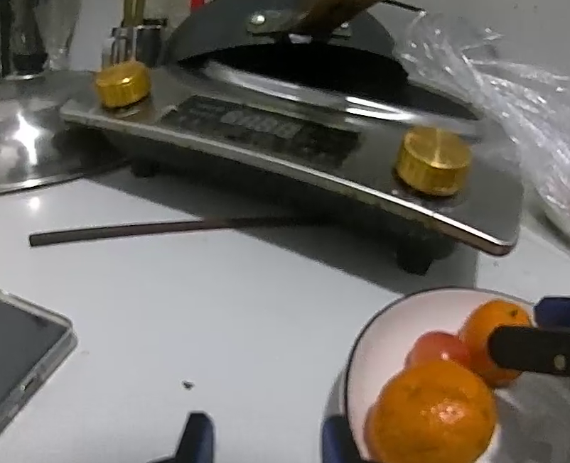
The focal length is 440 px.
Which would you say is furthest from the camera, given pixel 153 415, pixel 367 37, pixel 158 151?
pixel 367 37

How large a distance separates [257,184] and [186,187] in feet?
0.27

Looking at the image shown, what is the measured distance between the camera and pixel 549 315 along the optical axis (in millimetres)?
187

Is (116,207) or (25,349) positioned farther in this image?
(116,207)

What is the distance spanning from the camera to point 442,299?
20.6 cm

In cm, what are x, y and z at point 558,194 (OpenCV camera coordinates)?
(27.0, -5.0, 37.3)

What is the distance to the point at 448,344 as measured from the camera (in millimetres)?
175

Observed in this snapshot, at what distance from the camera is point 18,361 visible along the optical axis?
15.6 centimetres

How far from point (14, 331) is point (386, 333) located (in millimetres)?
170

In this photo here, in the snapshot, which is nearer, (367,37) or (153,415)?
(153,415)

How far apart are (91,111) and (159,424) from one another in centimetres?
23.9

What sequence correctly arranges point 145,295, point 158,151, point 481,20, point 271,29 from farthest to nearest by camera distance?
point 481,20 > point 271,29 > point 158,151 > point 145,295

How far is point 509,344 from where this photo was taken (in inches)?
6.29

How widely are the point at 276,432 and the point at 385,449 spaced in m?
0.05

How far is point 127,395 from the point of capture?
0.16m

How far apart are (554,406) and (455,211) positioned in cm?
11.6

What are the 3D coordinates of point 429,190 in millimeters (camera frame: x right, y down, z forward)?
(75, -23, 218)

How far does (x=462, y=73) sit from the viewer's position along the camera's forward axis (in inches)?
15.33

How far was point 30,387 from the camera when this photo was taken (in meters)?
0.15

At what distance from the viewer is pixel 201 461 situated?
9.2 cm

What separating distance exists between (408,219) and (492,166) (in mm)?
92

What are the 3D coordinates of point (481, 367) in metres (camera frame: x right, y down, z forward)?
(0.091, 0.058, 0.178)
